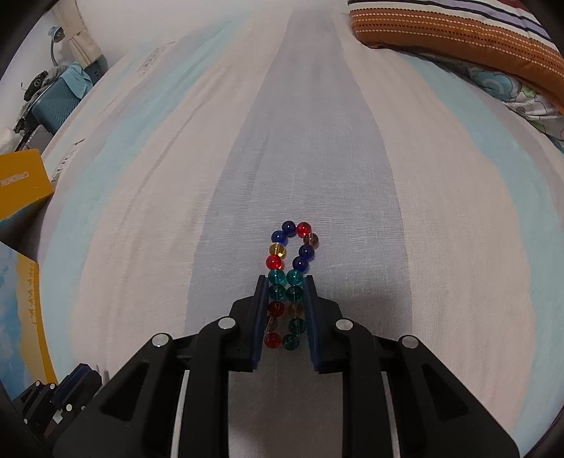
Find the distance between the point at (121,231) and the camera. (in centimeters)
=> 16.7 cm from the camera.
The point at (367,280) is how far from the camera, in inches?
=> 5.1 in, roughly.
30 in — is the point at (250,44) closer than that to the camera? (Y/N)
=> Y
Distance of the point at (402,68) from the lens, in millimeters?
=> Approximately 297 mm.
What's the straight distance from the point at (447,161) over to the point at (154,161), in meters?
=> Roughly 0.321 m in a straight line.
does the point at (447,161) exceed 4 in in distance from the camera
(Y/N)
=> Y
